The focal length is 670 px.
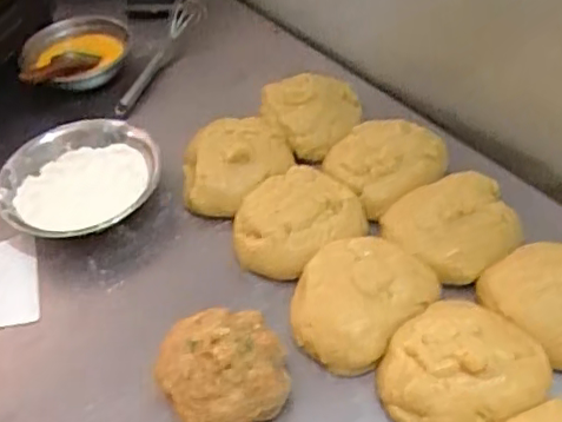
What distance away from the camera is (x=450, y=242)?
2.266 ft

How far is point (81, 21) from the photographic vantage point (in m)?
1.028

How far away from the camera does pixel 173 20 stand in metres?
1.105

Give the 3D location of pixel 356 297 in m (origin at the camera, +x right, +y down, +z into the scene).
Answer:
(0.074, 0.085, 0.655)

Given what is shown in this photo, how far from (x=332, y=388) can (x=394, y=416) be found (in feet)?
0.213

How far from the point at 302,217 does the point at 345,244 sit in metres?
0.066

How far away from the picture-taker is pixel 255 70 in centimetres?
110.7

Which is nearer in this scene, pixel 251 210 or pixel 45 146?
pixel 251 210

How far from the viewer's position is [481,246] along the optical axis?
0.692 metres

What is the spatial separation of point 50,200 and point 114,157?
3.79 inches

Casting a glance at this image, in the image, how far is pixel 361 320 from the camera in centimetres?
64.6

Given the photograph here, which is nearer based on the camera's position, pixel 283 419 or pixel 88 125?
pixel 283 419

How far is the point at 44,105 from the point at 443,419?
0.671 m

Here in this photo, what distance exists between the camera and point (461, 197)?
721mm

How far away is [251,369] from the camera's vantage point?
590 mm

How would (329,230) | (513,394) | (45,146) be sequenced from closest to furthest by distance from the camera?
(513,394)
(329,230)
(45,146)

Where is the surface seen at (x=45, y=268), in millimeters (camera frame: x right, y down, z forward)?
(-267, 65, 764)

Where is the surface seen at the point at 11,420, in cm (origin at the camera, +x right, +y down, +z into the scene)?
(-25.8, 20.0, 64.5)

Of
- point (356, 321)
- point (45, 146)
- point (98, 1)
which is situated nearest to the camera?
point (356, 321)

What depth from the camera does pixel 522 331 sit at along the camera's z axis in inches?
24.34

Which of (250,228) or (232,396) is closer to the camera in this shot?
(232,396)

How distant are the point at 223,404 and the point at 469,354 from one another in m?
0.222

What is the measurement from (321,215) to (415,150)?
5.81 inches
